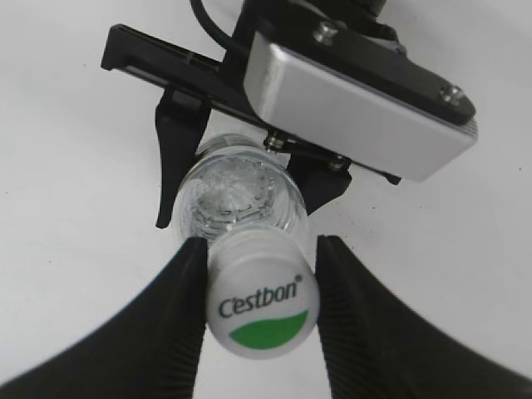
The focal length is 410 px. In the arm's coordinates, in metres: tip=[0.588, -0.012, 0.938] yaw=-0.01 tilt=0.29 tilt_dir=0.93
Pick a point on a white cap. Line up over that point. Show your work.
White cap: at (263, 294)
Going straight down, the gripper lands at: (264, 269)
Gap right in the picture ~ -0.002 m
Gap up in the picture ~ -0.003 m
Picture right, in the arm's axes = (cos(yaw), sin(yaw)) = (cos(-0.01), sin(-0.01)) = (1.000, -0.010)
Picture up, in the arm's axes = (-sin(yaw), cos(yaw)) = (0.010, 1.000)
Move = gap right * picture right + gap up * picture up = -0.002 * (1.000, -0.010) + (-0.003) * (0.010, 1.000) = (-0.002, -0.003) m
Target = tip + move = (0.588, -0.012) + (-0.002, -0.003) = (0.586, -0.015) m
Distance to move = sqrt((-0.002)**2 + (-0.003)**2) = 0.004 m
Lined up already (within 0.02 m)? 0.004 < 0.02, so yes
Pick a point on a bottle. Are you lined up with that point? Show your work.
Bottle: at (238, 199)
Going straight down, the gripper lands at: (264, 269)
Gap right in the picture ~ 0.000 m
Gap up in the picture ~ 0.009 m
Picture right, in the arm's axes = (cos(yaw), sin(yaw)) = (cos(-0.01), sin(-0.01)) = (1.000, -0.010)
Picture up, in the arm's axes = (-sin(yaw), cos(yaw)) = (0.010, 1.000)
Move = gap right * picture right + gap up * picture up = 0.000 * (1.000, -0.010) + 0.009 * (0.010, 1.000) = (0.000, 0.009) m
Target = tip + move = (0.588, -0.012) + (0.000, 0.009) = (0.588, -0.003) m
Distance to move = sqrt(0.000**2 + 0.009**2) = 0.009 m
Lined up (within 0.02 m)? 0.009 < 0.02, so yes
